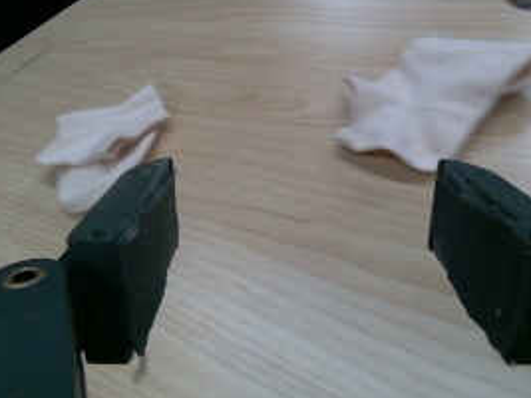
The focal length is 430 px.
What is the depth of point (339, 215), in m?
0.229
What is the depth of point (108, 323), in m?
0.070
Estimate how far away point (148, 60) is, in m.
0.411
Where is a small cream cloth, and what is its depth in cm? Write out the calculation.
Position in the image: (102, 144)
Edge pixels: (57, 171), (166, 110)
Span in the image = √((166 - 57)² + (171 - 110)²) = 125 px
Physical span ≈ 9.1 cm
Distance = focal length × physical span / span in the image = 430 × 9.1 / 125 = 31.3 cm
